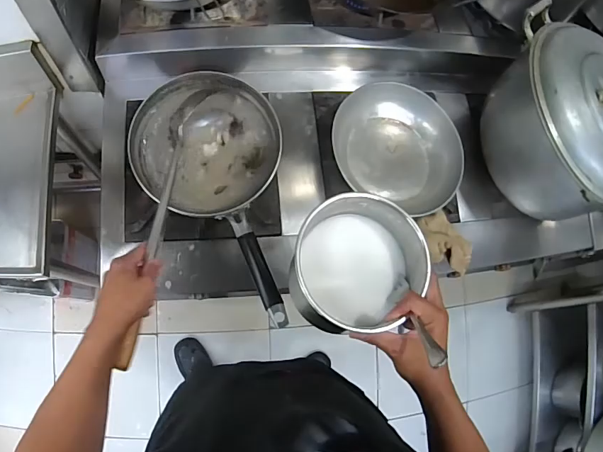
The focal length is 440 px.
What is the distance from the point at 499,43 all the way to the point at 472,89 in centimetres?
14.2

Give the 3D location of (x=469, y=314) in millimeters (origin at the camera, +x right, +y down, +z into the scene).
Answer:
(698, 360, 1673)

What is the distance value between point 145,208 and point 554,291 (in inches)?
70.33

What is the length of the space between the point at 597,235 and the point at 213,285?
39.22 inches

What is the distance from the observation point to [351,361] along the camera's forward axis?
1.532 metres

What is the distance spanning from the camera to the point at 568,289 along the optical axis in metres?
1.747

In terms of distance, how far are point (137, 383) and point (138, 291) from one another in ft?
3.290

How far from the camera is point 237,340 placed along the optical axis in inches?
58.61

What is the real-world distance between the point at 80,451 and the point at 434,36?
1152 mm

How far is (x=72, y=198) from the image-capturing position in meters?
1.396

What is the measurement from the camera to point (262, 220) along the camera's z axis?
814mm

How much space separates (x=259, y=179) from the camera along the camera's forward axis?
2.622ft

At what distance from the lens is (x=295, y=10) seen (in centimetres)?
83.2

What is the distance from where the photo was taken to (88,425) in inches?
16.31

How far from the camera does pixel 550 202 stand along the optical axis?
0.806 m

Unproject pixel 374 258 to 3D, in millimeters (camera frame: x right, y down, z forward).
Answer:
(102, 45, 598)

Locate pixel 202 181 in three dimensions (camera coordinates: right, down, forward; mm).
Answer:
(-184, -83, 797)
